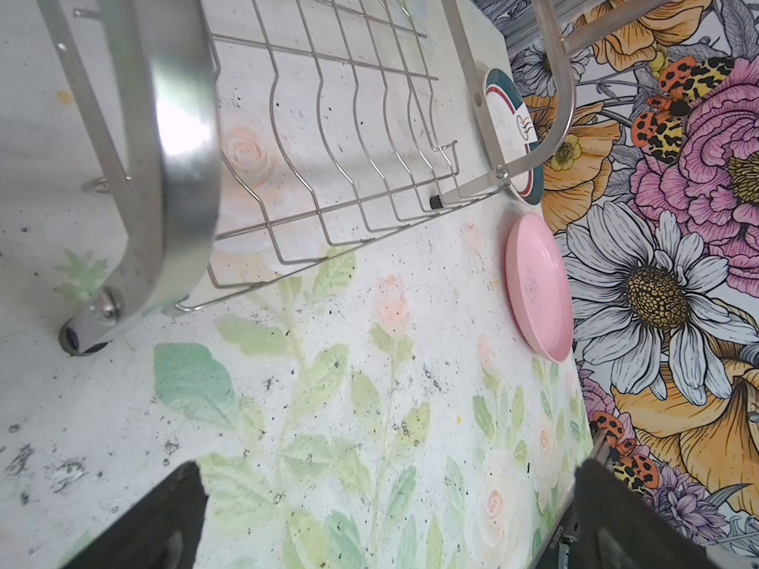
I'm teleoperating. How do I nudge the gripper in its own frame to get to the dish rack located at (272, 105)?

Measured from the fingertips in the gripper frame, the dish rack lies 83 millimeters left, 66 millimeters up and 215 millimeters forward.

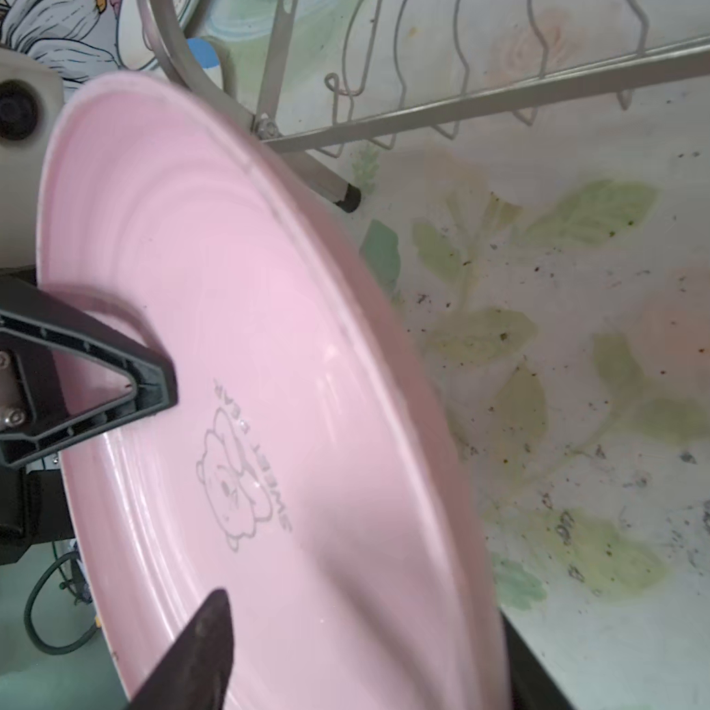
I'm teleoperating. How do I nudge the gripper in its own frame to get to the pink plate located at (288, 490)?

Measured from the fingertips in the gripper frame, the pink plate lies 16 millimeters left, 1 millimeter up and 30 millimeters forward.

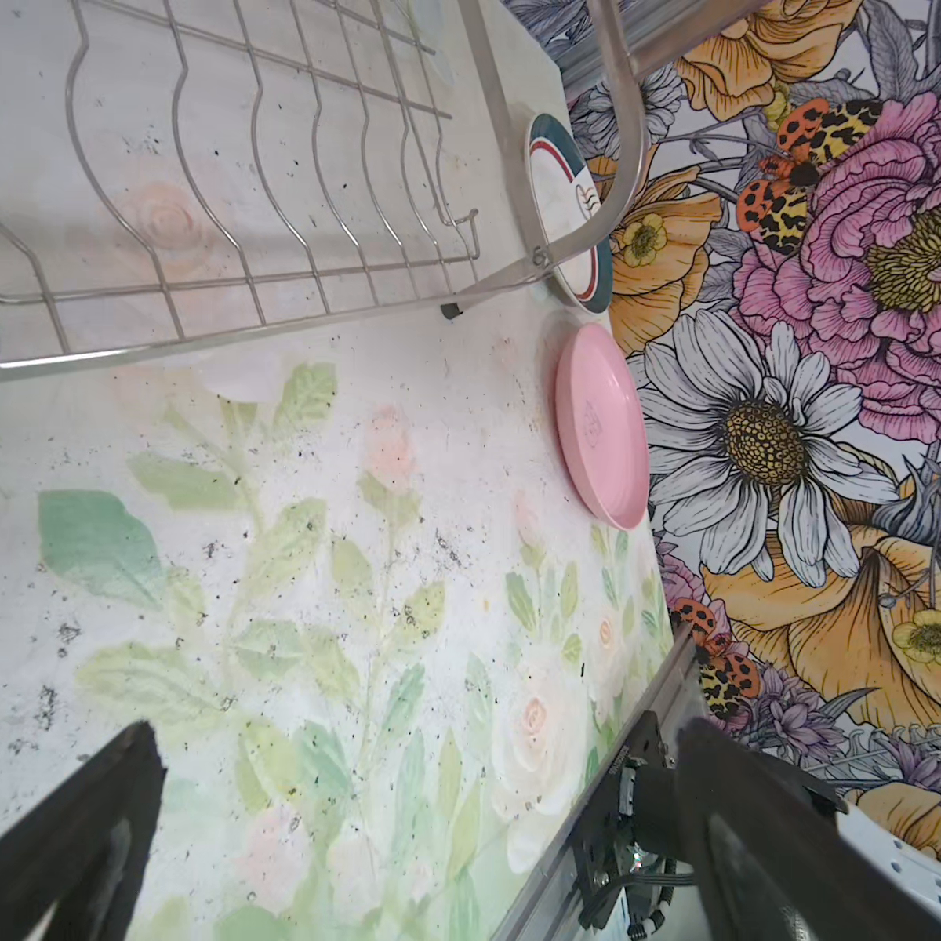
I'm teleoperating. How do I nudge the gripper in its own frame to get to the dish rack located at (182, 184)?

Measured from the fingertips in the gripper frame, the dish rack lies 108 millimeters left, 82 millimeters up and 199 millimeters forward.

